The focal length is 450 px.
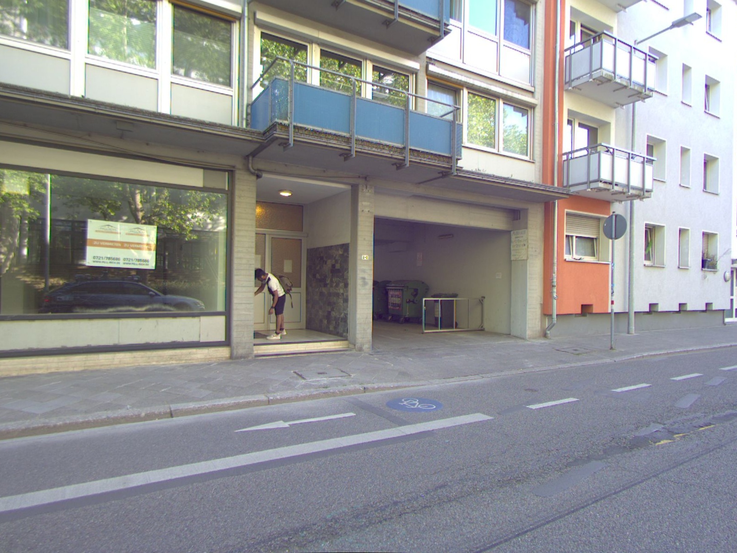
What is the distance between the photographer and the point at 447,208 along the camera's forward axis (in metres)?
11.5

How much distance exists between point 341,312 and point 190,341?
3.21 metres

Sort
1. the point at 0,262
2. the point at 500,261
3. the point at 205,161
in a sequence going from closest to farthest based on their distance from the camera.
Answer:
the point at 205,161 < the point at 0,262 < the point at 500,261

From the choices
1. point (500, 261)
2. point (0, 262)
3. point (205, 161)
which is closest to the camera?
point (205, 161)

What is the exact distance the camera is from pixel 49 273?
18.0m

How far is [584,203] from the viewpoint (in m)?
13.3

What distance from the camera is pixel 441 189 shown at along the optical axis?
34.9ft

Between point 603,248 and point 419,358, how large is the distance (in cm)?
828

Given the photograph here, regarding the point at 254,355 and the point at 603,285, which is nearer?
the point at 254,355

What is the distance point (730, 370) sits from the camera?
8.49m

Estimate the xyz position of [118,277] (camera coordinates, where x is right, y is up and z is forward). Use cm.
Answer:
(-1085, -5, 1936)

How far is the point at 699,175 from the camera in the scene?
17.8 m

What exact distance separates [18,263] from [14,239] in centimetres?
55

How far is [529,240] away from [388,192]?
4.37 m

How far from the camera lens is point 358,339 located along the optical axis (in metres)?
9.44

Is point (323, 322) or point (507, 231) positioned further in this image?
point (507, 231)

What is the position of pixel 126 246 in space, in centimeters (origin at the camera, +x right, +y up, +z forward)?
(-395, 47, 731)

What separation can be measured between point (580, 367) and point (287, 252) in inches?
274

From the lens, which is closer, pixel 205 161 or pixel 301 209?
pixel 205 161

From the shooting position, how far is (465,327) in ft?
43.7

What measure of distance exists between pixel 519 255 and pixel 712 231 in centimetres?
1037

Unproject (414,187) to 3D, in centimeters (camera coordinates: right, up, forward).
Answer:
(102, 193, 1023)

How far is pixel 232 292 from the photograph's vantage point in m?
8.08
